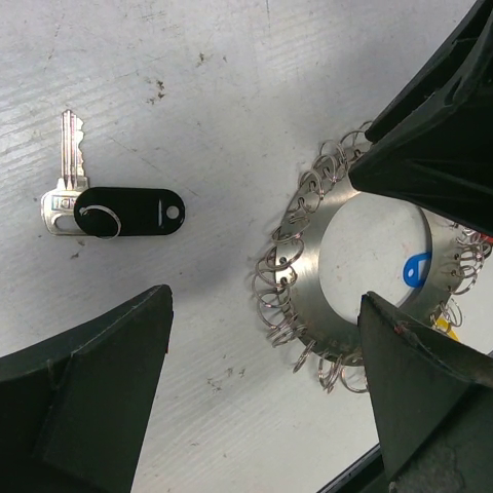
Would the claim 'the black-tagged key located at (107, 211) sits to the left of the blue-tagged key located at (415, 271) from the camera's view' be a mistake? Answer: no
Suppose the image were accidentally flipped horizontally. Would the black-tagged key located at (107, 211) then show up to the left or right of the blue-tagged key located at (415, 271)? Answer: right
